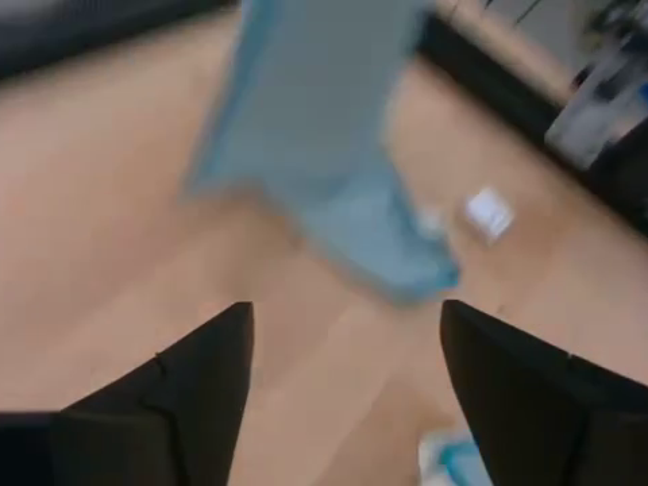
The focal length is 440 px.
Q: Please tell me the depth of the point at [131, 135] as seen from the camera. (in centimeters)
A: 28.7cm.
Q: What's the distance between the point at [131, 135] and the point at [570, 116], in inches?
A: 15.7in.
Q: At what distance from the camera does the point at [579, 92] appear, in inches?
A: 16.7in.
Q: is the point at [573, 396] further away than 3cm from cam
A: Yes.
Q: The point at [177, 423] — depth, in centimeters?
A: 6.0cm.
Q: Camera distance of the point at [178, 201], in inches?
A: 10.8in.
